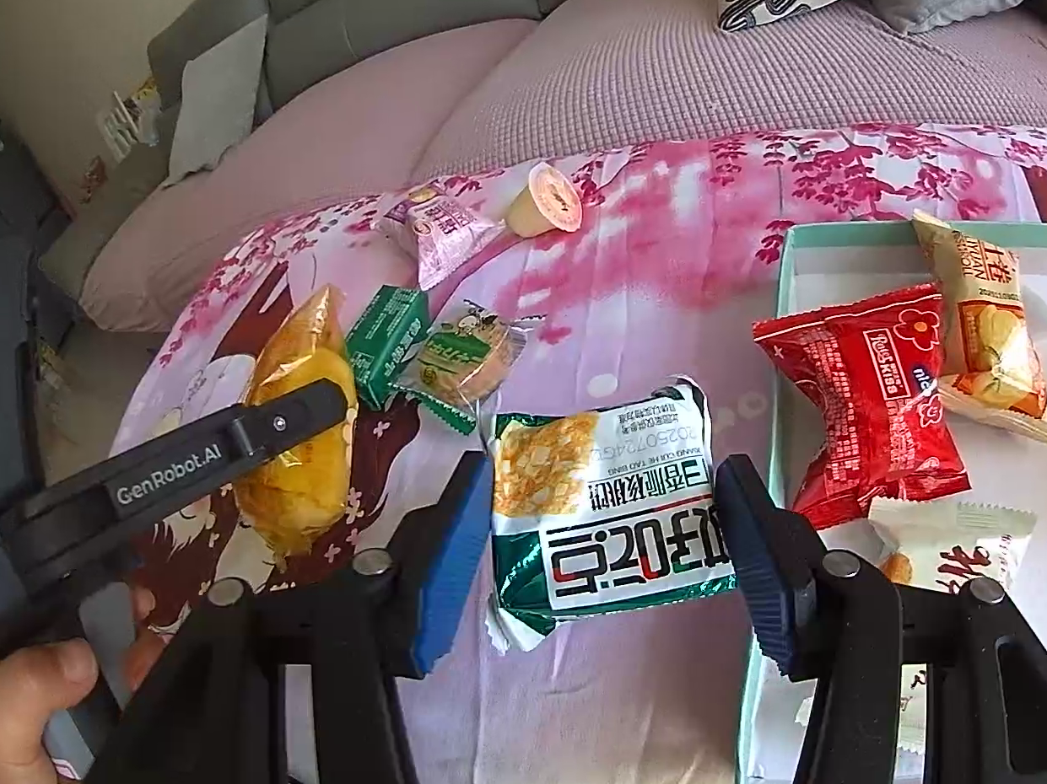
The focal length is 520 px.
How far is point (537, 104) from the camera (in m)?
0.450
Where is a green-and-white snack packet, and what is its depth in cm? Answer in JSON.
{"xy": [604, 508], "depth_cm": 11.0}
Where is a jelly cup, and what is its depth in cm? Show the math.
Location: (545, 212)
Opposite edges: (521, 191), (578, 228)
Size in the image = sqrt((578 - 521)**2 + (228 - 191)**2) = 68 px
Actual size ~ 4.3 cm
Distance from the camera = focal length * actual size / size in the image = 520 * 4.3 / 68 = 32.9 cm
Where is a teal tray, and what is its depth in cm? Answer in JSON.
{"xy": [769, 407], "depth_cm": 20.8}
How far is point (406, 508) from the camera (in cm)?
22.8
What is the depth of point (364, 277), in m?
0.355
